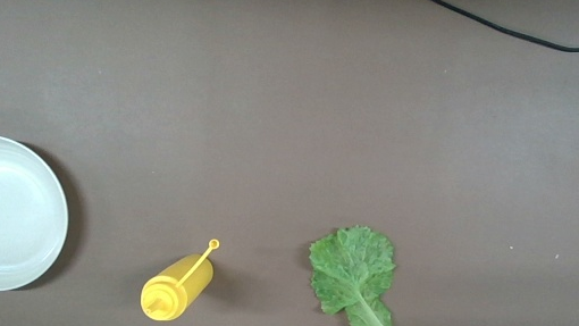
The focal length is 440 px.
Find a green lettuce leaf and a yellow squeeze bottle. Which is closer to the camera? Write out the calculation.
Green lettuce leaf: at (353, 265), depth ~ 57.0 cm
Yellow squeeze bottle: at (168, 293), depth ~ 43.7 cm
Comparison: 43.7 < 57.0
Closer to the camera: yellow squeeze bottle
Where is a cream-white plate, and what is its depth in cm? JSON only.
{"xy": [5, 202], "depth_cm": 56.7}
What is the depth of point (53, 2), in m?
0.546
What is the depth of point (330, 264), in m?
0.568
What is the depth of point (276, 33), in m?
0.554
